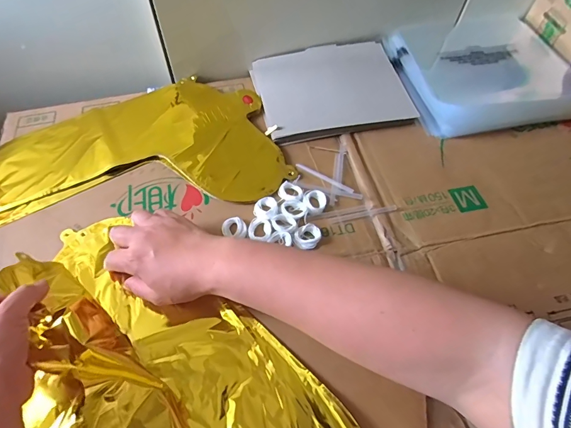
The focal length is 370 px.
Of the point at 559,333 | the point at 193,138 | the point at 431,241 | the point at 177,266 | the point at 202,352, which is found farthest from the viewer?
the point at 193,138

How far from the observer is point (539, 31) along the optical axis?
0.63 m

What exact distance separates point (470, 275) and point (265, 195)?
0.24m

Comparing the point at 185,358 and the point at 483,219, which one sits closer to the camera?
the point at 185,358

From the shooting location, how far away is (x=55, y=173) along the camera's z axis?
0.46 m

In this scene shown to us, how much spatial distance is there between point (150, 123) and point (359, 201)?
0.30 meters

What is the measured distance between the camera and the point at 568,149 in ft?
1.71

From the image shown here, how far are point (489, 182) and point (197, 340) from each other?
397 millimetres

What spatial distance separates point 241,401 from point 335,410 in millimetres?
84

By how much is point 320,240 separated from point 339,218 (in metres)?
0.04

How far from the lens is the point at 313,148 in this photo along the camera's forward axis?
0.50 meters

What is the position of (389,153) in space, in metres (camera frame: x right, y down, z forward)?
(0.133, -0.079, 0.494)

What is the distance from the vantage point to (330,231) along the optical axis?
1.410 feet

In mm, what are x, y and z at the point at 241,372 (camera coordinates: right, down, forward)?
(-42, 149, 343)

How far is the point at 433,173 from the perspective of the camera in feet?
1.58

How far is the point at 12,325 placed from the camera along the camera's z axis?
0.875 ft

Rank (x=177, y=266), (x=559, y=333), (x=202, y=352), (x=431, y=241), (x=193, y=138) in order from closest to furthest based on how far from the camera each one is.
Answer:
(x=559, y=333) < (x=177, y=266) < (x=202, y=352) < (x=431, y=241) < (x=193, y=138)

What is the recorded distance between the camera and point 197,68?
56.6 centimetres

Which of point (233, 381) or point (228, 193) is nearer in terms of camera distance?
point (233, 381)

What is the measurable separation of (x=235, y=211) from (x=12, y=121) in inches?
15.30

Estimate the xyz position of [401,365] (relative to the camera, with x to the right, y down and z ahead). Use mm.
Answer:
(80, 106, 268)

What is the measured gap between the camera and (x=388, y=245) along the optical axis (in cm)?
42.6

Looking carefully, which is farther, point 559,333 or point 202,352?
point 202,352
